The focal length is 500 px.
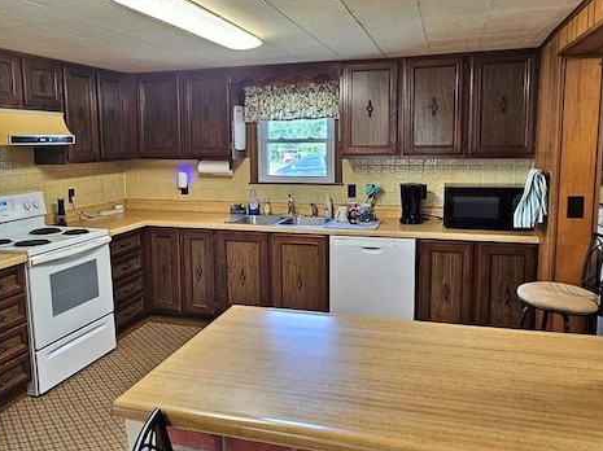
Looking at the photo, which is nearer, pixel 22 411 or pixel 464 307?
pixel 22 411

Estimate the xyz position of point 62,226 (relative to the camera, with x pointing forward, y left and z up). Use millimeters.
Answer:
(4005, 1937, -4)

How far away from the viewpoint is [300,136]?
4.58 metres

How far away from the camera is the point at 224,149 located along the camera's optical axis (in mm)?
4434

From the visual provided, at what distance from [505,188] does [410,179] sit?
806 mm

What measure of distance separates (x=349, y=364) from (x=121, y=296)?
3.13 m

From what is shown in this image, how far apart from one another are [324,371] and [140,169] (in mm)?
4089

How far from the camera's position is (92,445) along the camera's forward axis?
2714 mm

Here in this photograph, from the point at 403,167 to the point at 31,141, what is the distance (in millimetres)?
2903

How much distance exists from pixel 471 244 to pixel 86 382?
2.86 m

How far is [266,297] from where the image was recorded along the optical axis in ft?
13.9

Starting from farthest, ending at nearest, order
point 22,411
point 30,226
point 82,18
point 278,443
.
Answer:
point 30,226, point 22,411, point 82,18, point 278,443

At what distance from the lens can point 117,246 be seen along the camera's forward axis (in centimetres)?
404

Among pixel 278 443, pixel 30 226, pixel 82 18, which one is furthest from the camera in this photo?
pixel 30 226

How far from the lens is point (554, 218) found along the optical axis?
10.7ft

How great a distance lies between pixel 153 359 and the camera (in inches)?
147

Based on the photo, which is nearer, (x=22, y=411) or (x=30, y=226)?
(x=22, y=411)

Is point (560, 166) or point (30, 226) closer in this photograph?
point (560, 166)

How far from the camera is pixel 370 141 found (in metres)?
4.11

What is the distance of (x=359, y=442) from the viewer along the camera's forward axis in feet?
3.64

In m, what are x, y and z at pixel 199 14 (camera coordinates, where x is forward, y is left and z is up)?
(2.46, 0.51, 1.06)

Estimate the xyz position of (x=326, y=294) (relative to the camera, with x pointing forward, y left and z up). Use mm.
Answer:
(4063, -192, -549)

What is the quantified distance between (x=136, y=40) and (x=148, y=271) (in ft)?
6.92
